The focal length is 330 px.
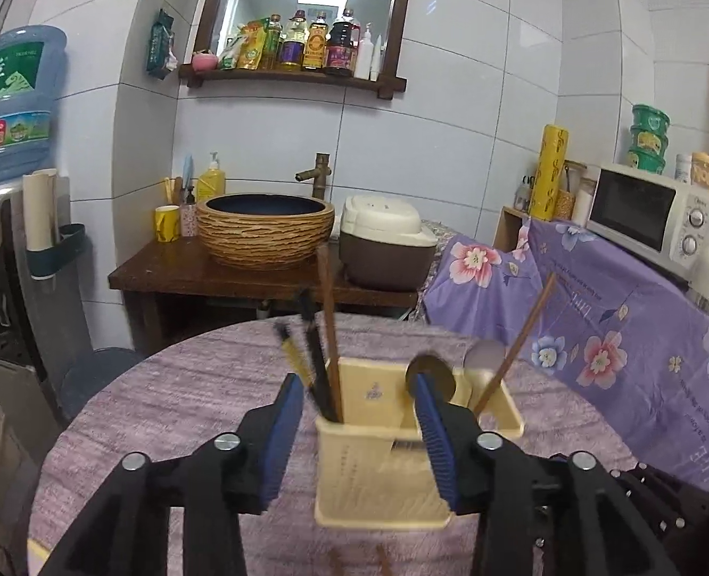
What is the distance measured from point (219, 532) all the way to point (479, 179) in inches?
51.67

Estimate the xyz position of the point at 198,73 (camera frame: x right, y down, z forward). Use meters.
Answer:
(-0.500, -0.690, 0.795)

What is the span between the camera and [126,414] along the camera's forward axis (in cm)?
31.0

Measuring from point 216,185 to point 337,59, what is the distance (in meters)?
0.560

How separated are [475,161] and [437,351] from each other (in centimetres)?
89.2

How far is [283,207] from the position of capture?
0.999 metres

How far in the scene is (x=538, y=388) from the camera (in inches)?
18.02

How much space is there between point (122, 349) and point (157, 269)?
1.013 ft

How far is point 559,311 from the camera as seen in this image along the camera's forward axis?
0.848 m

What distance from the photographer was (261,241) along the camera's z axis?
717mm

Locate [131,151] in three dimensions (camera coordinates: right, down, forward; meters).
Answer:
(-0.610, -0.376, 0.686)

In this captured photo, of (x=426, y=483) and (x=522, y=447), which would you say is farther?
(x=522, y=447)

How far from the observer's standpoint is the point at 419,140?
3.527ft

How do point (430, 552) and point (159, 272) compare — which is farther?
point (159, 272)

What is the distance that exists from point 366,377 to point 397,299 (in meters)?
0.532

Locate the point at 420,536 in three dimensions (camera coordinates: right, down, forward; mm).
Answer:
(62, 236, 240)

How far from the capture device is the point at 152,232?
899mm

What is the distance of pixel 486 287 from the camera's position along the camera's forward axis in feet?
2.520

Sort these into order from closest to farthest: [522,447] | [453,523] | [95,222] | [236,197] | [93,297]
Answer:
[453,523] < [522,447] < [95,222] < [93,297] < [236,197]

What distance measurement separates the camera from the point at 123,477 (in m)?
0.055

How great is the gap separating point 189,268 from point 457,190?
965 mm

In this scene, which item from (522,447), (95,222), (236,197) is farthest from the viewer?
(236,197)

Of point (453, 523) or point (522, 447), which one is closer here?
point (453, 523)
